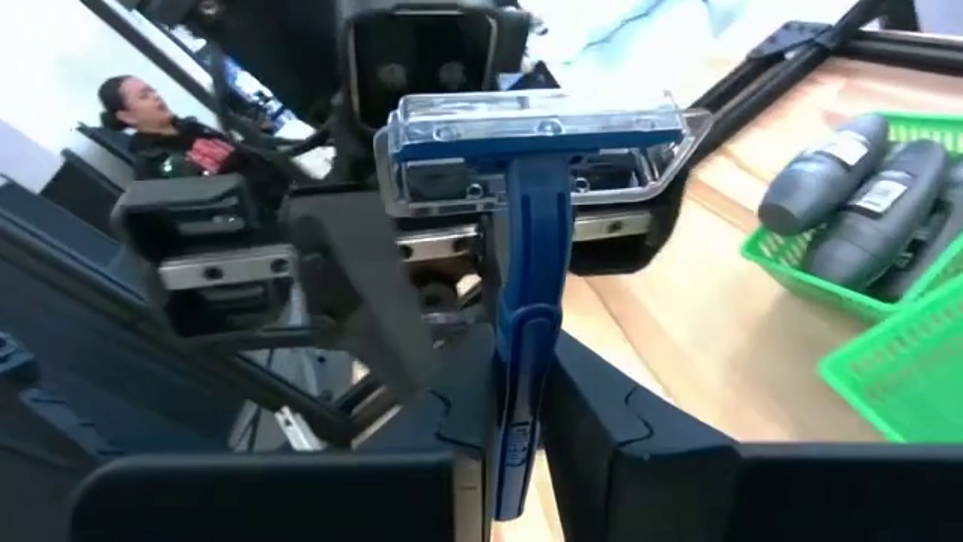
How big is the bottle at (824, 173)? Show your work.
True size ≈ 12.1 cm
Edges: (768, 230), (882, 116)
Apparent size = √((882 - 768)² + (230 - 116)²) = 161 px
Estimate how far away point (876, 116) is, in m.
0.36
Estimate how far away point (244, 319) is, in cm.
17.7
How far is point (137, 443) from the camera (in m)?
0.51
